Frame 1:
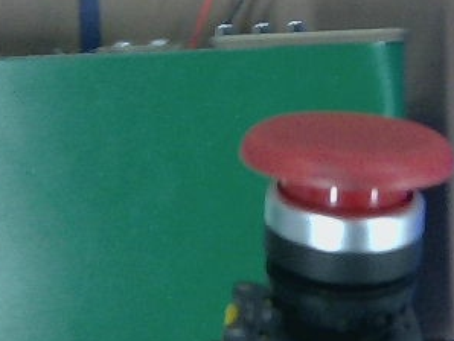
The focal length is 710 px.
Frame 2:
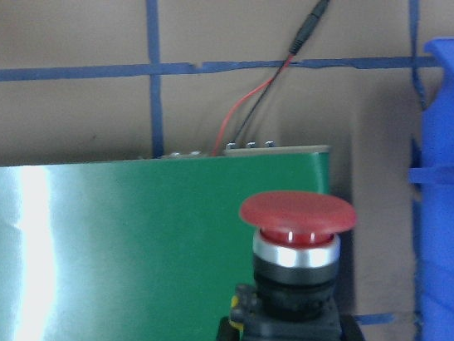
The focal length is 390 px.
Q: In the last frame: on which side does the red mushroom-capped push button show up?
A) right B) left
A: A) right
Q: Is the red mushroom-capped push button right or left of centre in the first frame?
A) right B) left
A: A) right
